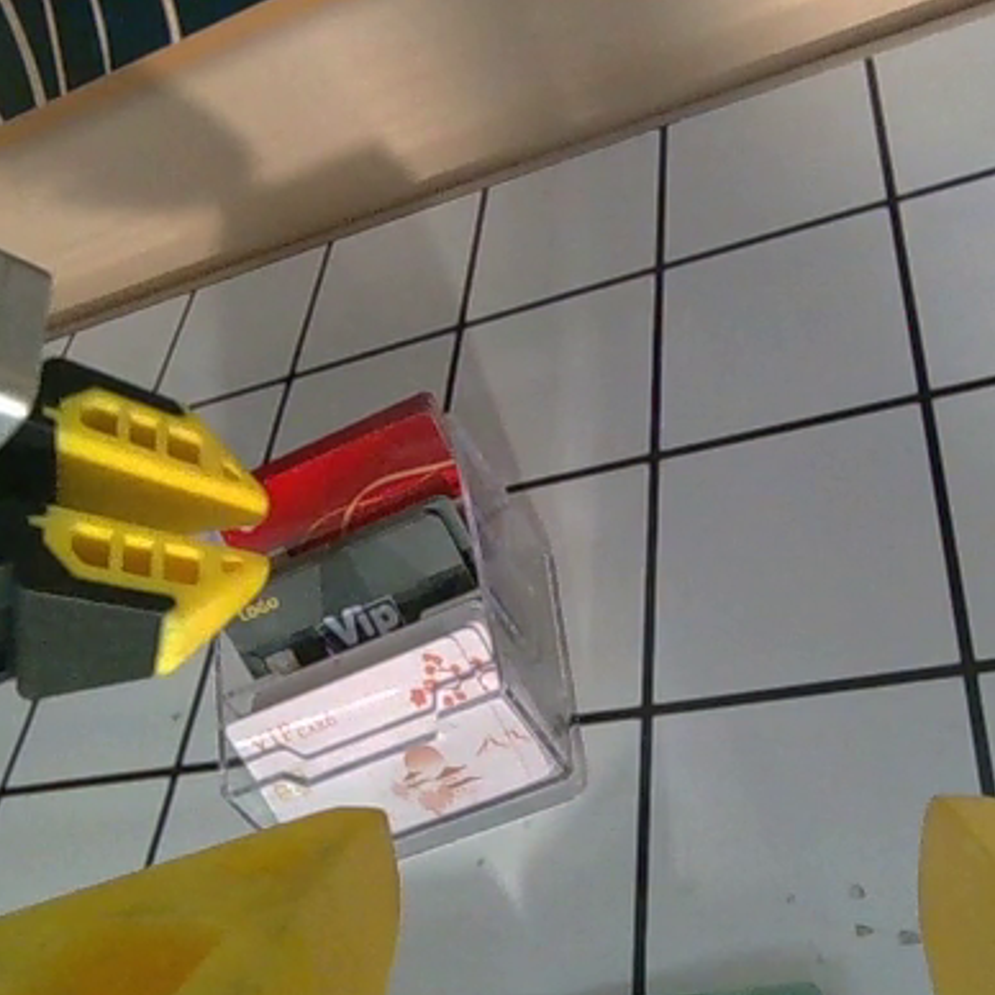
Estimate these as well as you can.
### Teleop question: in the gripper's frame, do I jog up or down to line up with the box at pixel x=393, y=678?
down

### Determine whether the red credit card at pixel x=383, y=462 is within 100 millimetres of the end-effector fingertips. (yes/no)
no

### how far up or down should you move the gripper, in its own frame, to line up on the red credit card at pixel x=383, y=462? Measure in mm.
70 down

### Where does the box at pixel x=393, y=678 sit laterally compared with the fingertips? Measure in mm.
75 to the left

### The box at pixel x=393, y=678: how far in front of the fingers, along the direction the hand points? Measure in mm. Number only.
183

